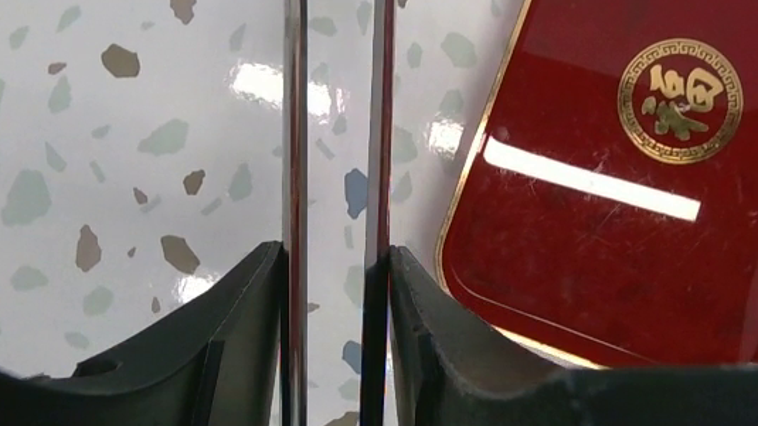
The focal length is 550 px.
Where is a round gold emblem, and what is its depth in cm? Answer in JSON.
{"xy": [682, 91], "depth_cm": 24.2}
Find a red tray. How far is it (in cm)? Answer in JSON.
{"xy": [628, 225], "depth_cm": 24.2}
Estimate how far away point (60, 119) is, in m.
0.252
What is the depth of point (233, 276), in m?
0.115
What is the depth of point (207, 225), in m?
0.249
